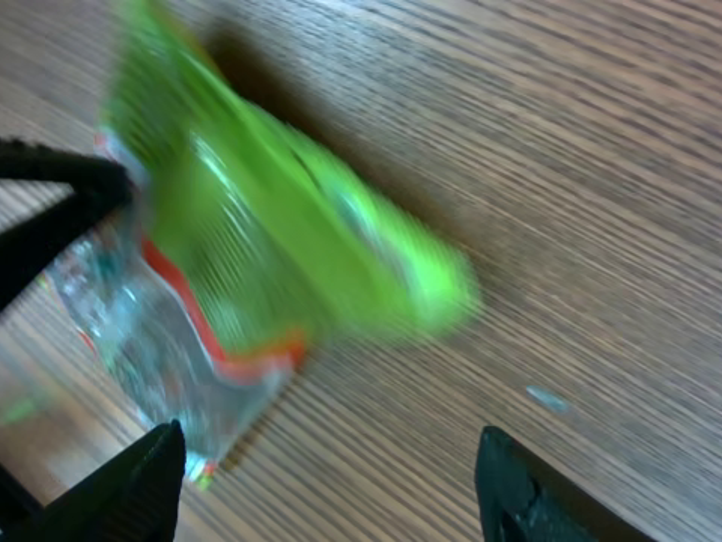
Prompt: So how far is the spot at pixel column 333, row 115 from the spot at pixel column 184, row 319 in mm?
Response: 100 mm

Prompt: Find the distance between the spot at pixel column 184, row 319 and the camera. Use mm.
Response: 193 mm

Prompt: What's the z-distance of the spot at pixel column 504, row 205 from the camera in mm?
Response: 147 mm

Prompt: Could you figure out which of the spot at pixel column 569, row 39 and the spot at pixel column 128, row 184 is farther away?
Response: the spot at pixel column 128, row 184

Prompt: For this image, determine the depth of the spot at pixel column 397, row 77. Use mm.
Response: 149 mm

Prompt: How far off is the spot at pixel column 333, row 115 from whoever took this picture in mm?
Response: 160 mm

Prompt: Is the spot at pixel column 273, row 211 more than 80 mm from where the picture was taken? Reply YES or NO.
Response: YES

